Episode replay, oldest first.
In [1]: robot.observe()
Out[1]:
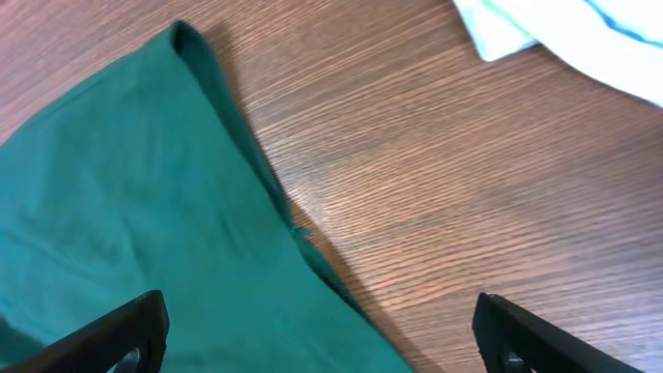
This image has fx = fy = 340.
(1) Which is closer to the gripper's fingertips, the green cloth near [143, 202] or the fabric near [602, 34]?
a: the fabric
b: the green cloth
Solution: a
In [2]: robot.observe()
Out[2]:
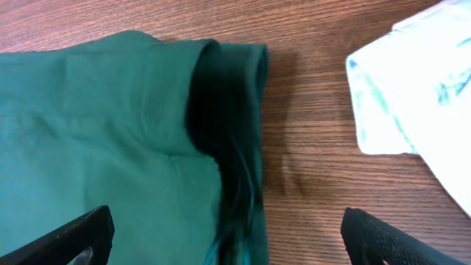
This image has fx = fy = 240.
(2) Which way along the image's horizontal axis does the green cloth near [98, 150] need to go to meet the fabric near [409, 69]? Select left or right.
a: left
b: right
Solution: b
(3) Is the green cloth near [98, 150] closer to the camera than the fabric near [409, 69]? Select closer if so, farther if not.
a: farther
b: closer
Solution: a
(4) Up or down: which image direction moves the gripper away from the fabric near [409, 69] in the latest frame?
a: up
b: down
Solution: b
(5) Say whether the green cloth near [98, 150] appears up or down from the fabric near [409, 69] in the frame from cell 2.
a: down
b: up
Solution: a
